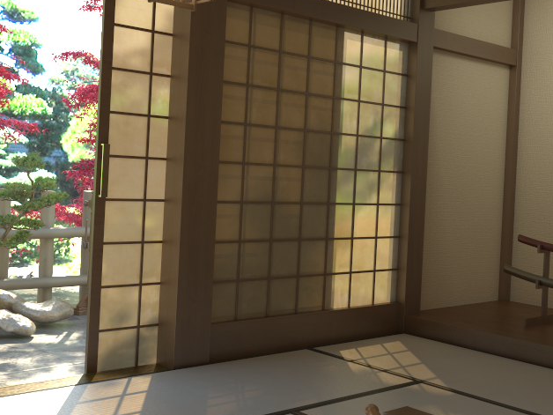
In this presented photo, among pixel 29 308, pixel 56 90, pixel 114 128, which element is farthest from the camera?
pixel 56 90

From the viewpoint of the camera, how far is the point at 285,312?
532 cm

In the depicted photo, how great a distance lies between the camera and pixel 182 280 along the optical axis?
4.66 metres

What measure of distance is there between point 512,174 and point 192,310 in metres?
3.43

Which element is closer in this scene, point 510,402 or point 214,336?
point 510,402

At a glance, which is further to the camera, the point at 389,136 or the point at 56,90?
the point at 56,90

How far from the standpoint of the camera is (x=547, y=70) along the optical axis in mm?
6589

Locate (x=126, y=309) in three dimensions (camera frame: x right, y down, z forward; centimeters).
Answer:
(-87, 59, 467)

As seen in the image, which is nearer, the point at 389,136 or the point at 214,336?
the point at 214,336

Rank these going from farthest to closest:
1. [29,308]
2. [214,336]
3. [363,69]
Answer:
[29,308] > [363,69] > [214,336]

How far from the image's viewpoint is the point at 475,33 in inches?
254

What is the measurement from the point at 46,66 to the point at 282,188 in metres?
6.35

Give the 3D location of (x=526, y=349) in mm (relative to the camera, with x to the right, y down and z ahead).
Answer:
(1669, 948, 5163)

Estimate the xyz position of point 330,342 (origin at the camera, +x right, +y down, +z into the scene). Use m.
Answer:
(0.39, 0.95, 5.54)

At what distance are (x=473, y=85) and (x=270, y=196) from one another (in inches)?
92.3

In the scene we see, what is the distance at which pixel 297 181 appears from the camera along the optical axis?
5.30 m

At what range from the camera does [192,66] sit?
4.60m

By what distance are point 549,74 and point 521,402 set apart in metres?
3.40

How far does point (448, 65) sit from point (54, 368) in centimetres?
372

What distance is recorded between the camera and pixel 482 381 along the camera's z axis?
4.58m

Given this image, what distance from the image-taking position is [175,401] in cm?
401

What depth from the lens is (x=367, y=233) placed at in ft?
19.0

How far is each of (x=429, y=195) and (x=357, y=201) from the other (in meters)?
0.81
